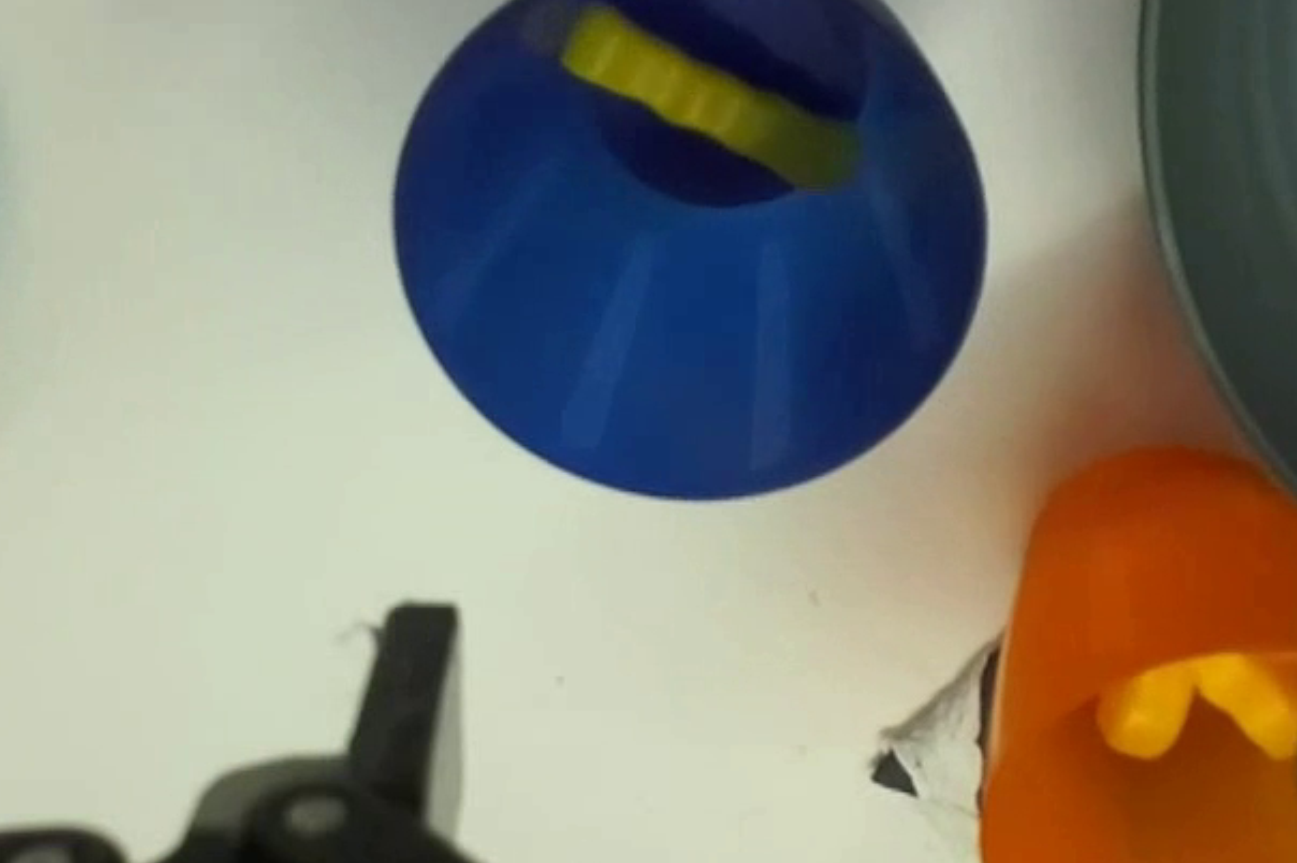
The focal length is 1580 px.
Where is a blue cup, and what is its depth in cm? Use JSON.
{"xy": [686, 177], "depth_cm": 27.6}
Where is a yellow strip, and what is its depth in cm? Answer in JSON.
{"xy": [799, 144], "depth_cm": 25.6}
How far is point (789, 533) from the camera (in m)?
0.321
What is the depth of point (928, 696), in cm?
33.9
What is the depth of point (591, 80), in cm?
25.1
